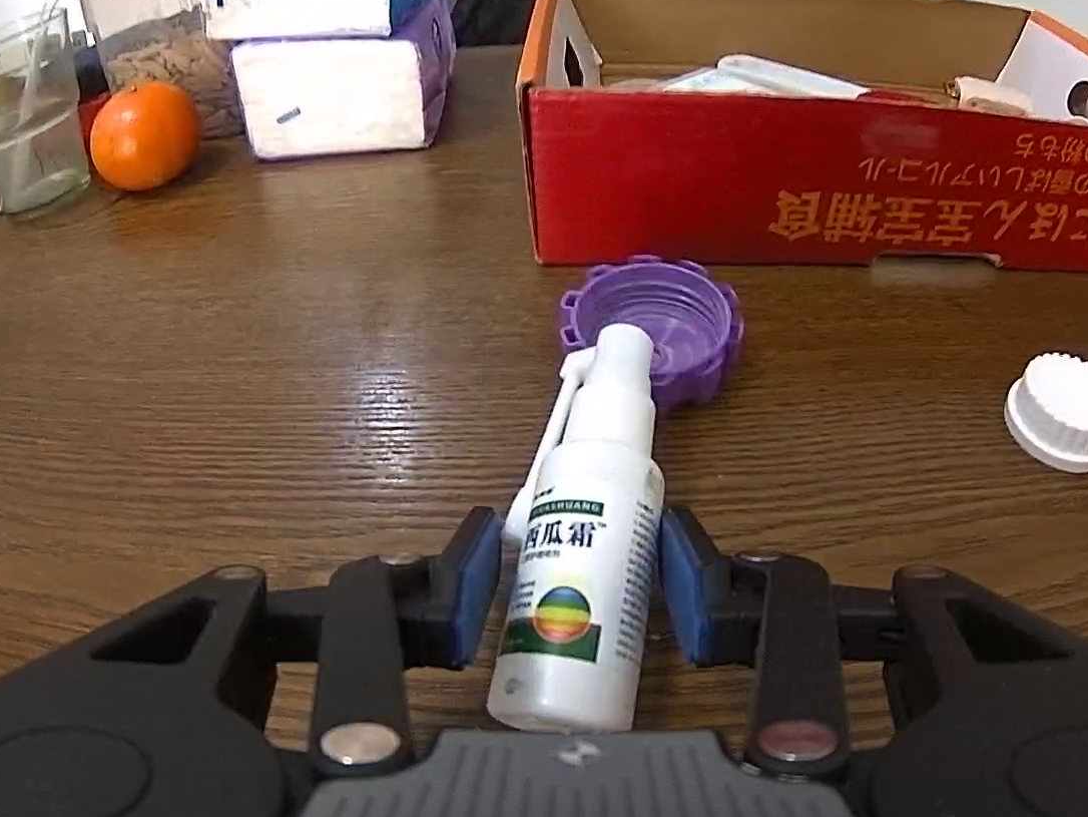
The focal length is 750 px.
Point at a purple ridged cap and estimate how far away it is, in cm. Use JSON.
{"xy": [688, 312], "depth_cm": 22.0}
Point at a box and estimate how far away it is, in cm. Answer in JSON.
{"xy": [705, 176], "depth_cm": 24.7}
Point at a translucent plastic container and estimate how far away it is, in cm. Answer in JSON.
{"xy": [143, 0], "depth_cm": 33.3}
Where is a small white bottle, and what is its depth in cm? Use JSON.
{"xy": [583, 579], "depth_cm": 12.7}
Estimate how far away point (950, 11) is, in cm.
40.3
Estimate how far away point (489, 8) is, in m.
1.523
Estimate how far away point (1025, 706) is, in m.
0.058
